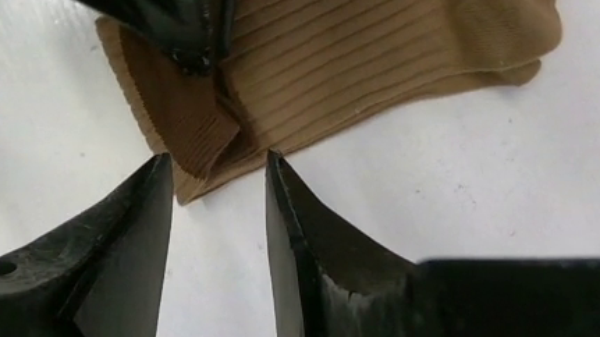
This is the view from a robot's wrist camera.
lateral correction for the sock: Right: 71 mm.
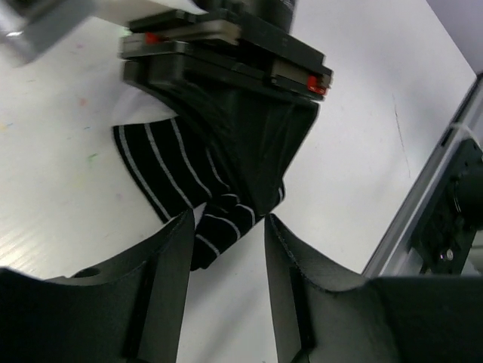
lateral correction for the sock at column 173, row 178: Left: 41 mm.
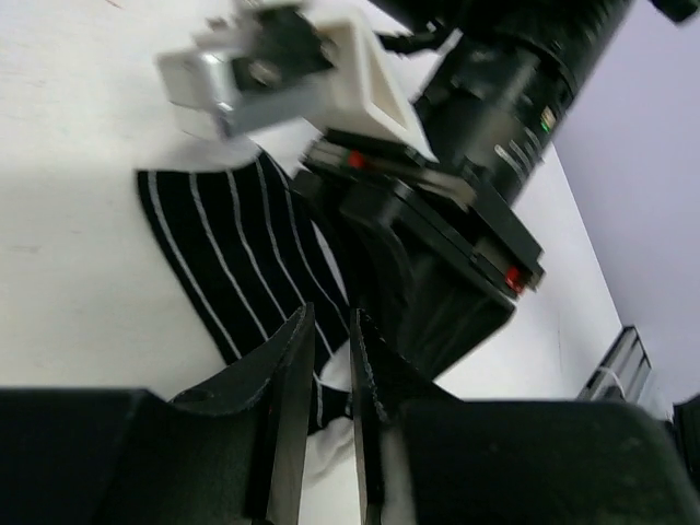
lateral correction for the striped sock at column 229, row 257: Left: 52 mm.
